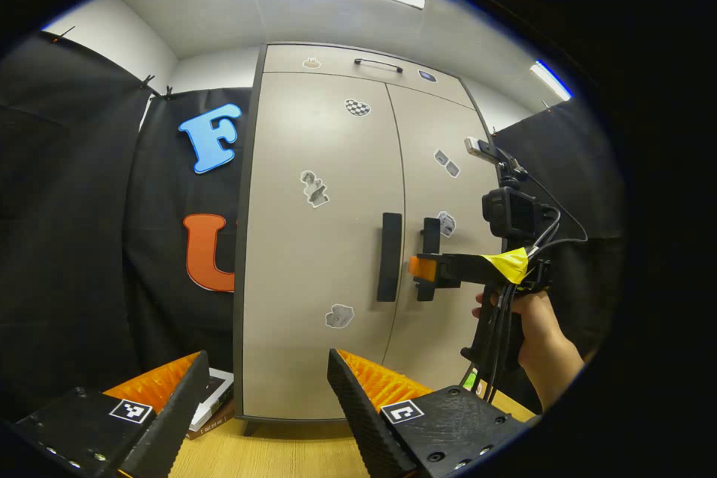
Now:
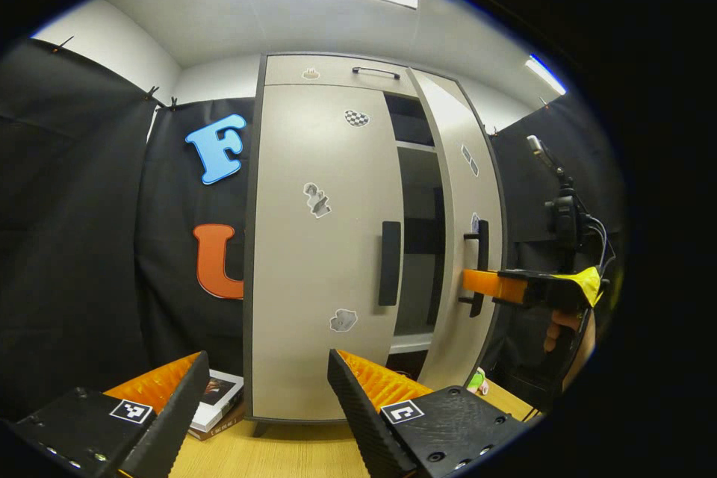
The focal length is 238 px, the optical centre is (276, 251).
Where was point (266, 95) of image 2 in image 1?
[264, 82]
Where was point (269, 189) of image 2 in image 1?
[264, 176]
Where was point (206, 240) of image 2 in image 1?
[196, 230]
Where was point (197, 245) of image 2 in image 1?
[187, 235]
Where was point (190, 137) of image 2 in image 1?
[183, 126]
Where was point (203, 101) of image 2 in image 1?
[199, 90]
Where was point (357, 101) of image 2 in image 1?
[358, 91]
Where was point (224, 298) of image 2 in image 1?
[214, 290]
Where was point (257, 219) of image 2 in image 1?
[250, 207]
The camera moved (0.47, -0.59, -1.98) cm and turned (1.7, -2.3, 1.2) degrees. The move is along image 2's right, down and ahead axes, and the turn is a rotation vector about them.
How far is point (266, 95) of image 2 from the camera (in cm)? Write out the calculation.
In image 1: (264, 82)
Lens distortion: too large to triangulate
Depth ≈ 35.3 cm
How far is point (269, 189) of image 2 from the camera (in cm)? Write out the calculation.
In image 1: (264, 176)
Lens distortion: too large to triangulate
Depth ≈ 35.2 cm
